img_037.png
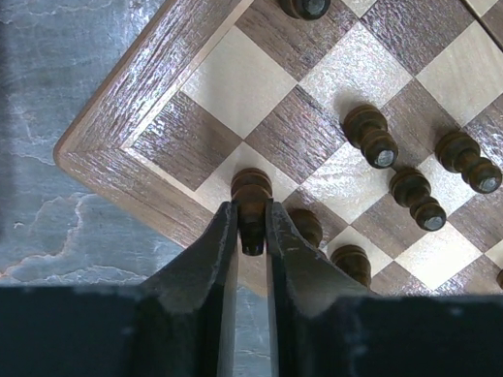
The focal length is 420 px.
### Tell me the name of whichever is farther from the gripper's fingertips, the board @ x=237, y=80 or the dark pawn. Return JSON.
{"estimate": "dark pawn"}

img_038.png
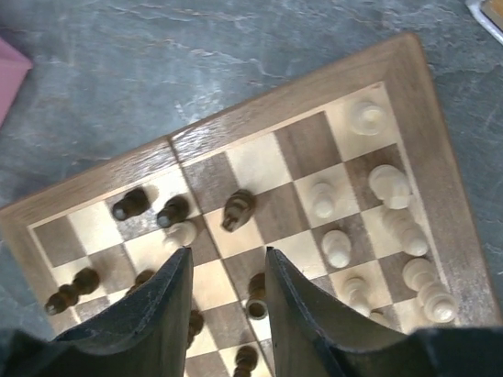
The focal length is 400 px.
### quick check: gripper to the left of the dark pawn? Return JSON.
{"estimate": false}

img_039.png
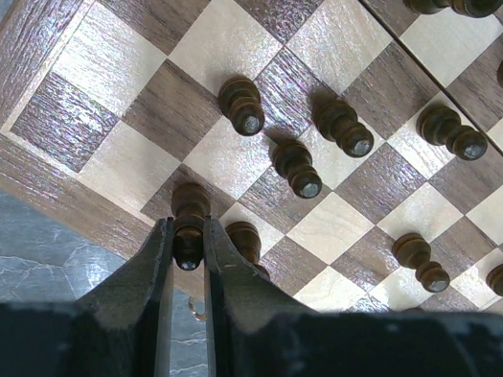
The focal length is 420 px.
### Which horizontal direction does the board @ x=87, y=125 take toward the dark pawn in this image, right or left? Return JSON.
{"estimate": "right"}

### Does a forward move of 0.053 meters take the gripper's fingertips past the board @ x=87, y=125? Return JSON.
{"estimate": true}

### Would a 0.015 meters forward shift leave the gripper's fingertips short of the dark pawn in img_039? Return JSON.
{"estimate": true}

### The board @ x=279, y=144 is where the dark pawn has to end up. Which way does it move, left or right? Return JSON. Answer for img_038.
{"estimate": "right"}

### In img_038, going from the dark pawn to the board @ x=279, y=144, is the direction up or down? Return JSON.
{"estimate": "up"}

